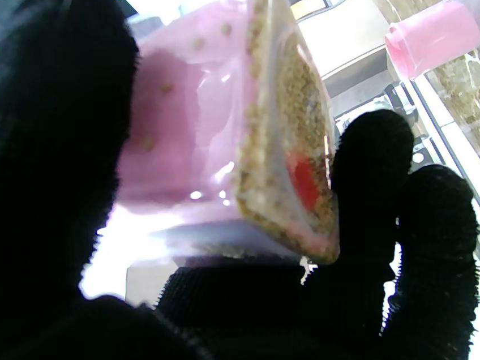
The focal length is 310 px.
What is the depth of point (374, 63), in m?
0.767
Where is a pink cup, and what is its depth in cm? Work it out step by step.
Pixel: (448, 30)
Endpoints: (429, 7), (453, 58)
Apparent span = √((453 - 429)² + (58 - 7)²) = 56 px
Real span ≈ 5.8 cm
Distance = focal length × real span / apparent span = 310 × 5.8 / 56 = 32.1 cm
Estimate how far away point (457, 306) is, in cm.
9.2
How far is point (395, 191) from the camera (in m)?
0.097
